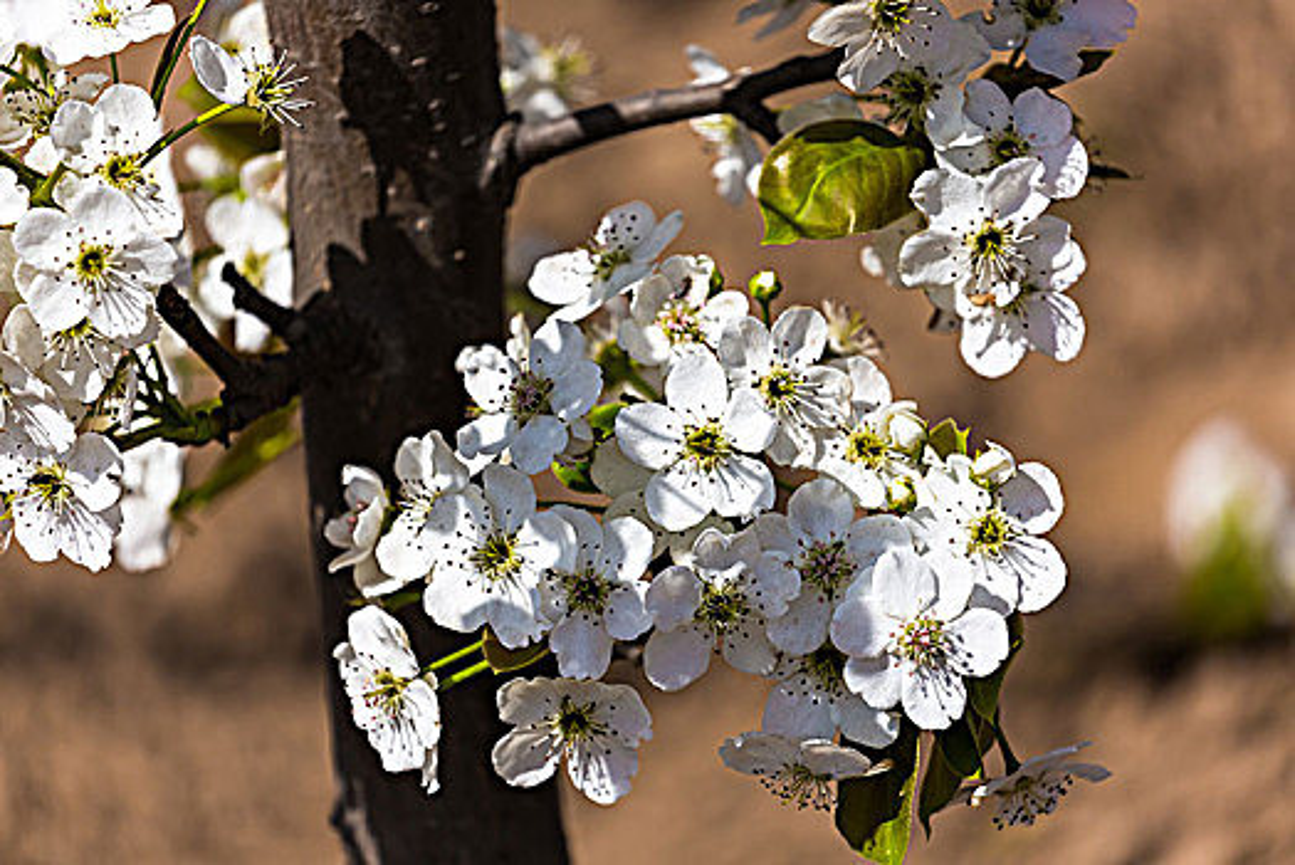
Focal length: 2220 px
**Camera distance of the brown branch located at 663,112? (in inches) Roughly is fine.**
18

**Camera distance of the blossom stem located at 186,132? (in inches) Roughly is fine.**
16

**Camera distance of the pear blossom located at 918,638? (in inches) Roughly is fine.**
15

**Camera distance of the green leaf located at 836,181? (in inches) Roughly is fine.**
16

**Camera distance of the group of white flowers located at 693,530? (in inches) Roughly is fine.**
15

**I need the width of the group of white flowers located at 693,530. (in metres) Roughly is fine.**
0.13

